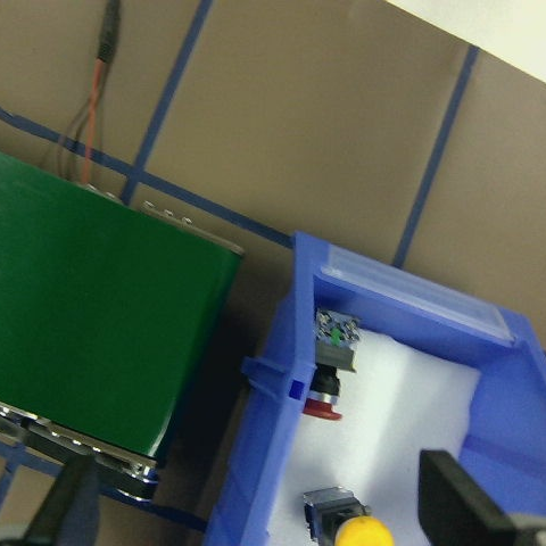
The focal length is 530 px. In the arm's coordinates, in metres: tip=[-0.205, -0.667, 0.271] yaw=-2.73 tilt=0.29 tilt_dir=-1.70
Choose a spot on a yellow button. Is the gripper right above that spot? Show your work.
Yellow button: pixel (365, 529)
Where the gripper would land: (190, 398)
Error right in the image ≈ 0.109 m
Error up in the image ≈ -0.083 m
Image right, in the arm's axes = (cos(yaw), sin(yaw)) = (cos(-2.73), sin(-2.73)) = (-0.916, -0.400)
Image up, in the arm's axes = (-sin(yaw), cos(yaw)) = (0.400, -0.916)
Move = error right · image right + error up · image up = 0.109 · (-0.916, -0.400) + (-0.083) · (0.400, -0.916) = (-0.133, 0.032) m
New position = tip + move = (-0.205, -0.667) + (-0.133, 0.032) = (-0.338, -0.635) m
Length of the move = √((-0.133)² + 0.032²) = 0.137 m
Lined up (within 0.02 m)? 0.137 ≥ 0.02, so no
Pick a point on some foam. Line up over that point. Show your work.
Foam: pixel (406, 398)
Where the gripper would land: (190, 398)
Error right in the image ≈ 0.170 m
Error up in the image ≈ -0.009 m
Image right, in the arm's axes = (cos(yaw), sin(yaw)) = (cos(-2.73), sin(-2.73)) = (-0.916, -0.400)
Image up, in the arm's axes = (-sin(yaw), cos(yaw)) = (0.400, -0.916)
Move = error right · image right + error up · image up = 0.170 · (-0.916, -0.400) + (-0.009) · (0.400, -0.916) = (-0.159, -0.060) m
New position = tip + move = (-0.205, -0.667) + (-0.159, -0.060) = (-0.364, -0.727) m
Length of the move = √((-0.159)² + (-0.060)²) = 0.170 m
Lined up to begin with (within 0.02 m)? 0.170 ≥ 0.02, so no
